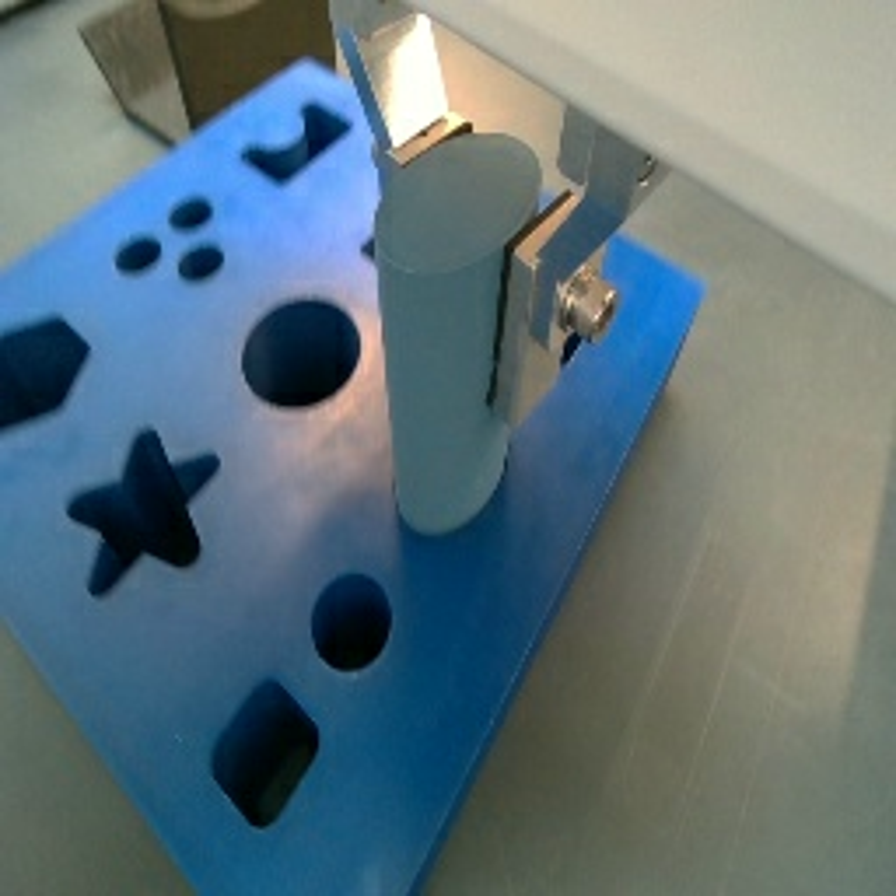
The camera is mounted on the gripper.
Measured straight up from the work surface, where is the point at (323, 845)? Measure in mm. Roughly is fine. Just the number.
49
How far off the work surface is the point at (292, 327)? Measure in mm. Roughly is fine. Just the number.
39
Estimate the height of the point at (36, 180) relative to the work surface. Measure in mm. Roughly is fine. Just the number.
0
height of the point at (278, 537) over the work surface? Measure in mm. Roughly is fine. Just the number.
49
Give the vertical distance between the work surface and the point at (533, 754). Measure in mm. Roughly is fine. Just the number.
0
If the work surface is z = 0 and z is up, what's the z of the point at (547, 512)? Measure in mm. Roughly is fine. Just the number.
48
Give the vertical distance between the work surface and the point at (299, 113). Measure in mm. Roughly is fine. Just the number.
48
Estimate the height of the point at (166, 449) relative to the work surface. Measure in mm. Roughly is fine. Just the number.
49
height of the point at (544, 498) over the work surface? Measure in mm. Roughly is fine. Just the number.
49
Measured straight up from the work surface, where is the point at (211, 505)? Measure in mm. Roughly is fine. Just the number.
49
